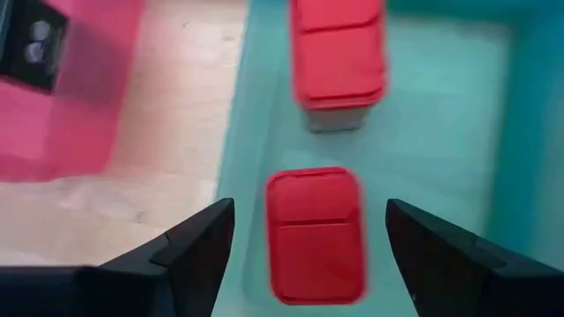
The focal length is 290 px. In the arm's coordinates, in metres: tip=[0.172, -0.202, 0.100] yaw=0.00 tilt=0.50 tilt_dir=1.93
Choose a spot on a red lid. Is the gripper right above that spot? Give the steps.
Red lid: pixel (314, 194)
Spot straight below the gripper: (317, 204)
Gap right in the image ≈ -0.002 m
Gap up in the image ≈ 0.005 m
Image right, in the arm's axes = (cos(yaw), sin(yaw)) = (cos(0.00), sin(0.00)) = (1.000, 0.000)
Image up, in the arm's axes = (-sin(yaw), cos(yaw)) = (0.000, 1.000)
Move = gap right × image right + gap up × image up = -0.002 × (1.000, 0.000) + 0.005 × (0.000, 1.000) = (-0.002, 0.005) m
New position = tip + move = (0.172, -0.202) + (-0.002, 0.005) = (0.170, -0.197) m
Length of the move = √((-0.002)² + 0.005²) = 0.005 m
Lined up (within 0.02 m)? 0.005 < 0.02, so yes
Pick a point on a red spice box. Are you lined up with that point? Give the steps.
Red spice box: pixel (337, 25)
Spot straight below the gripper: (317, 204)
Gap right in the image ≈ 0.011 m
Gap up in the image ≈ 0.089 m
Image right, in the arm's axes = (cos(yaw), sin(yaw)) = (cos(0.00), sin(0.00)) = (1.000, 0.000)
Image up, in the arm's axes = (-sin(yaw), cos(yaw)) = (0.000, 1.000)
Move = gap right × image right + gap up × image up = 0.011 × (1.000, 0.000) + 0.089 × (0.000, 1.000) = (0.011, 0.089) m
New position = tip + move = (0.172, -0.202) + (0.011, 0.089) = (0.183, -0.113) m
Length of the move = √(0.011² + 0.089²) = 0.090 m
Lined up (within 0.02 m)? 0.090 ≥ 0.02, so no
